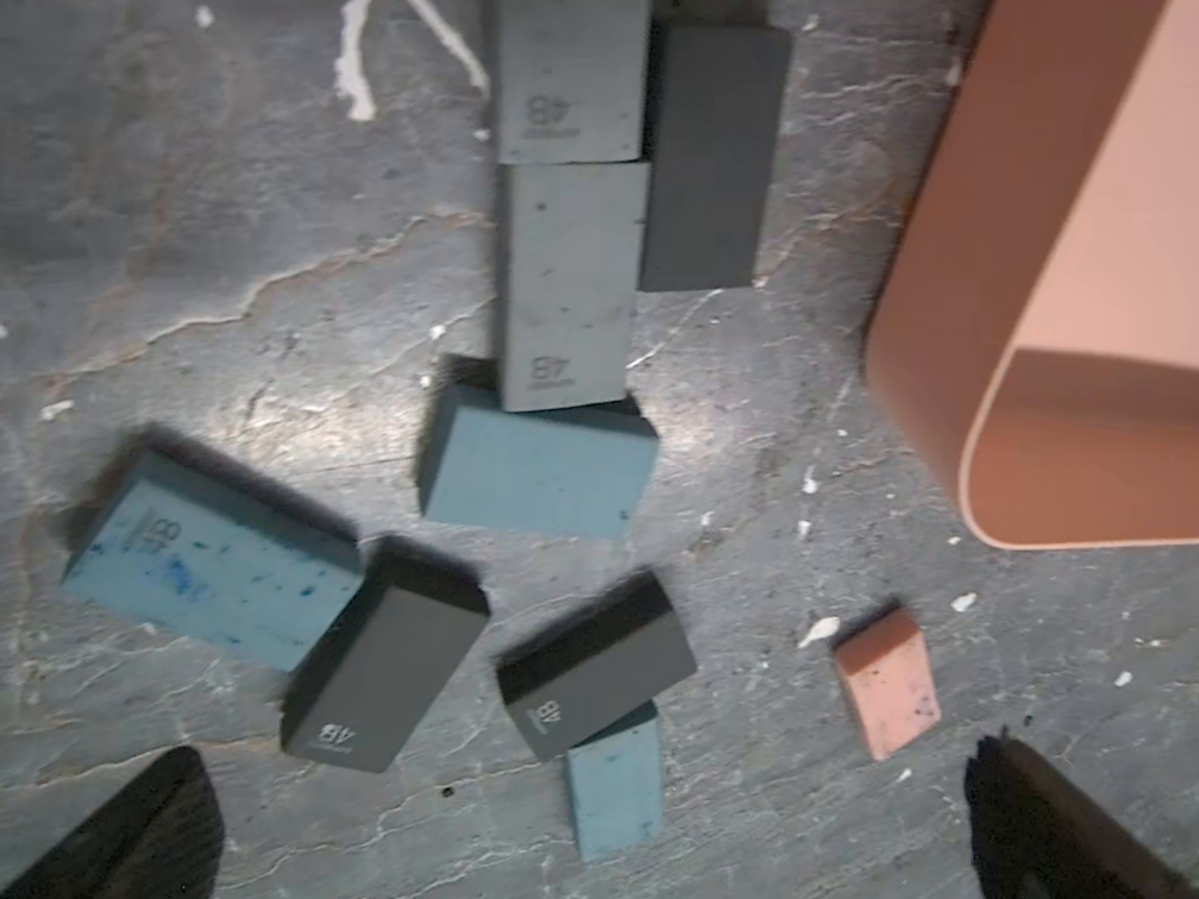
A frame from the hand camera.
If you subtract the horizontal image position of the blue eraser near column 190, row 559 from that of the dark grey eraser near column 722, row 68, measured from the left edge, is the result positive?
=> Yes.
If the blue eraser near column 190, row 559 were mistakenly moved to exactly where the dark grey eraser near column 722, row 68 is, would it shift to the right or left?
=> Right.
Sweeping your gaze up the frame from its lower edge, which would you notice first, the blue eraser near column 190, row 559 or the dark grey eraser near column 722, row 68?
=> The blue eraser.
